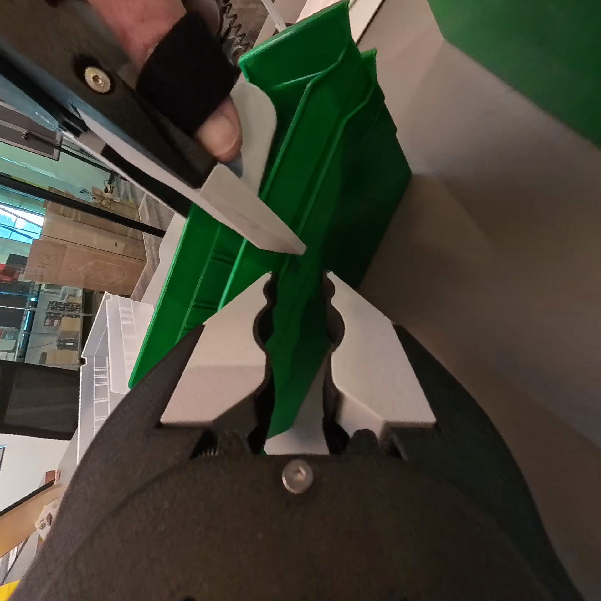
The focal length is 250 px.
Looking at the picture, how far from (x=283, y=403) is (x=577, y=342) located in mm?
195

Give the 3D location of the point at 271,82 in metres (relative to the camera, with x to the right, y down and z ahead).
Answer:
(-0.020, -0.149, 0.172)

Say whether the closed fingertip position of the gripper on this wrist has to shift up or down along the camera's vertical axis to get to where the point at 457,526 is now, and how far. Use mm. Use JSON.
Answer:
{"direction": "down", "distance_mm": 54}

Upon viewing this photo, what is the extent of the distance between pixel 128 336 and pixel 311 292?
496 millimetres

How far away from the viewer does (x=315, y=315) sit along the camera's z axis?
199 mm

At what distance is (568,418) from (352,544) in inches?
6.33

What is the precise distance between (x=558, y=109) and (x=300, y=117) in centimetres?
15.4

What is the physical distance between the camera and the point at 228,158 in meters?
0.107

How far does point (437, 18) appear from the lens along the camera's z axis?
7.84 inches

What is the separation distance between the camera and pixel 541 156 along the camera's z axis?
157 millimetres

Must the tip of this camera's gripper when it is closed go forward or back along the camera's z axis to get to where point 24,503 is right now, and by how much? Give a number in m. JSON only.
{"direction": "forward", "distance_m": 0.371}

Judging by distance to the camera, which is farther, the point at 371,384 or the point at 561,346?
the point at 561,346

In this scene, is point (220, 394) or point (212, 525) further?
point (220, 394)

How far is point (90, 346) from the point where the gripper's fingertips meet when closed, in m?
0.729

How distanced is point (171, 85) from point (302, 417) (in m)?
0.253

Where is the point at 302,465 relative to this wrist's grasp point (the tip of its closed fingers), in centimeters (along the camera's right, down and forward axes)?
(0.0, 4.9, -10.0)

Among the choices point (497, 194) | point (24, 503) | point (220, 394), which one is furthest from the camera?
point (24, 503)

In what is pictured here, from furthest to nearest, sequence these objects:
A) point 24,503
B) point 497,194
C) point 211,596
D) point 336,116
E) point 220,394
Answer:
point 24,503
point 497,194
point 336,116
point 220,394
point 211,596

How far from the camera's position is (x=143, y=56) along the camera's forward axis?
8.2cm

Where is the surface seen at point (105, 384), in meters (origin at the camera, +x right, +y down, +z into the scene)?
(-0.474, 0.205, 0.612)

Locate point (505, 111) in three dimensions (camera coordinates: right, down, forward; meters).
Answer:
(0.143, -0.131, 0.175)

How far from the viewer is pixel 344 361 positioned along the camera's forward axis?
0.079 meters

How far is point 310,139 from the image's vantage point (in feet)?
0.438

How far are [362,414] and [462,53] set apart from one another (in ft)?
0.953

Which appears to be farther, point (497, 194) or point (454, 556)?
point (497, 194)

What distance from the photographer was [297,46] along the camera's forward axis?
14.2 centimetres

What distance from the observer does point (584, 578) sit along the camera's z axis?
4.69 inches
